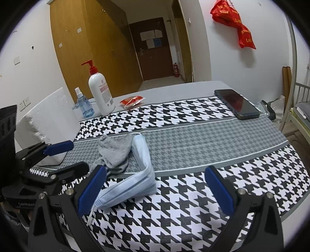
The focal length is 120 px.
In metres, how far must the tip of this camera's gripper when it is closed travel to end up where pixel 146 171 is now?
0.014

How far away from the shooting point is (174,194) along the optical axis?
0.142 meters

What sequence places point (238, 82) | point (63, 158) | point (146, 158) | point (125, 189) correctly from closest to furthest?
point (125, 189), point (146, 158), point (63, 158), point (238, 82)

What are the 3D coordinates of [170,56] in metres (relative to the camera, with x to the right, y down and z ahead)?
(0.460, -2.313, 3.097)

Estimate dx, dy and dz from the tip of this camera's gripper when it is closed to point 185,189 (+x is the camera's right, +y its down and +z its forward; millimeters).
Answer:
(40, 41, 15)

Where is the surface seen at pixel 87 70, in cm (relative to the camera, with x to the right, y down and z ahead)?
(-84.8, -76.3, 116.2)

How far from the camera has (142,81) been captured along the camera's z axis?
358.6 centimetres

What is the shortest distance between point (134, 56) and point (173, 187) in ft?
11.983

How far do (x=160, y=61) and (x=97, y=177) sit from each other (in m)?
3.844

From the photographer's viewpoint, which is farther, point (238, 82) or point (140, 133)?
point (238, 82)

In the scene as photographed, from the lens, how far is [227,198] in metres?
0.062

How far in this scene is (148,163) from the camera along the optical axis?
0.451ft

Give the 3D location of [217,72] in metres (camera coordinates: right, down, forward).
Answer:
(0.665, -0.640, 1.030)

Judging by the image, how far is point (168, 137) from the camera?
0.233 m

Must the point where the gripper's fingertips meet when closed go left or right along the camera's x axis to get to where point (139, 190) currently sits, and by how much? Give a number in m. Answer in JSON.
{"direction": "left", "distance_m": 0.019}

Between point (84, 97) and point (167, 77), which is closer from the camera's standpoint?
point (84, 97)

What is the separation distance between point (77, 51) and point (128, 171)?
1608 mm

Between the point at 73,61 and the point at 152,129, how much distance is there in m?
1.591

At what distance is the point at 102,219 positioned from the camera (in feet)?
0.407

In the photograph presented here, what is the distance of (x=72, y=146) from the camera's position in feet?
0.569

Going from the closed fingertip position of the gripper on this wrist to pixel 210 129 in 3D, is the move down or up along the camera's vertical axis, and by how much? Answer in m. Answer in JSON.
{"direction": "up", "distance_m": 0.042}

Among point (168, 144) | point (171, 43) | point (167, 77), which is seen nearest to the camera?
point (168, 144)

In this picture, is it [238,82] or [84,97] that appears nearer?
[84,97]

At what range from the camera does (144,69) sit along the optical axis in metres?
3.399

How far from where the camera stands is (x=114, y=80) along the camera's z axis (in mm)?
1632

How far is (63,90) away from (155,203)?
0.381 meters

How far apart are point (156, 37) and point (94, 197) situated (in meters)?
3.908
